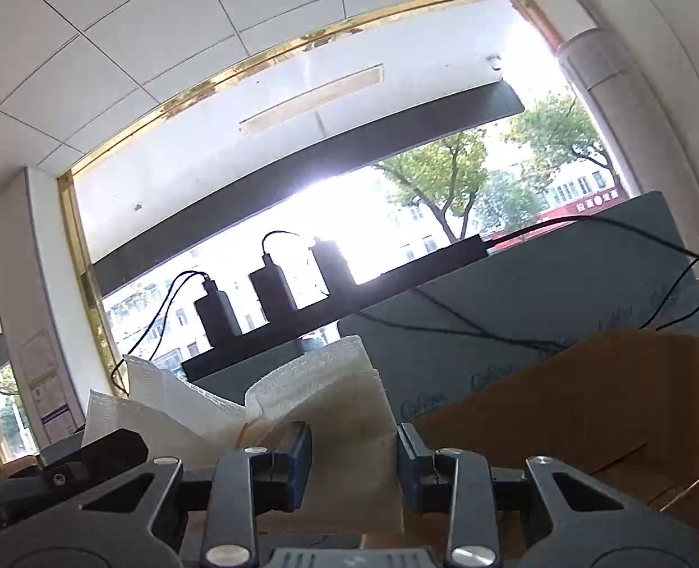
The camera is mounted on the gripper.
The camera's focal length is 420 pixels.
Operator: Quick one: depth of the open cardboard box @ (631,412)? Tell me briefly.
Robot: The depth is 0.35 metres.
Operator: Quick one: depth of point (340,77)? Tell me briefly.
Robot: The depth is 2.88 metres.
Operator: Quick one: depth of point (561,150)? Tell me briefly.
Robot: The depth is 3.46 metres.
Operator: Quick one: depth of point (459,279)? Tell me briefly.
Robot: The depth is 0.46 metres.
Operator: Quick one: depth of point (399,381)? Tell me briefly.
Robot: The depth is 0.46 metres.
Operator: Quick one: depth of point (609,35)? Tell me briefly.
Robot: The depth is 1.34 metres.
